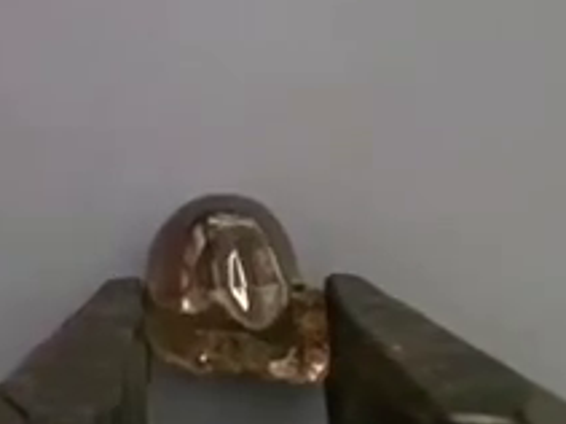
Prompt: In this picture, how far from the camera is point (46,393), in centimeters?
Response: 7.2 cm

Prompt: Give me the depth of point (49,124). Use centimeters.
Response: 11.1 cm

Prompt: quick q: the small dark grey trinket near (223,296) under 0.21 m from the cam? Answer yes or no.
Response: Yes

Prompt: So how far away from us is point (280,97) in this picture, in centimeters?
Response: 11.8 cm

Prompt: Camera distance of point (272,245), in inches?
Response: 4.1 in

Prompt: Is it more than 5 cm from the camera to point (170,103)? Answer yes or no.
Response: Yes

